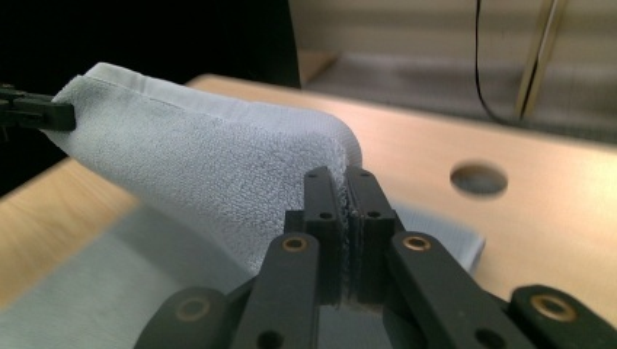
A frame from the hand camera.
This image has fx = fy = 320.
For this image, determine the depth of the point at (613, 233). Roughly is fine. 24 centimetres.
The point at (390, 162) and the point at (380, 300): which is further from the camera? The point at (390, 162).
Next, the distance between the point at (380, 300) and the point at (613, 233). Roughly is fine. 26 centimetres.
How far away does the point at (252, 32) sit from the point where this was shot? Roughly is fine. 118 centimetres.
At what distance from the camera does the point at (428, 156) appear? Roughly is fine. 34 centimetres.
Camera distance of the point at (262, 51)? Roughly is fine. 124 centimetres.
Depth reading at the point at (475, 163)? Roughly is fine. 32 centimetres.
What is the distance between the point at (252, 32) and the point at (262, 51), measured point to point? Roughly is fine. 8 centimetres.
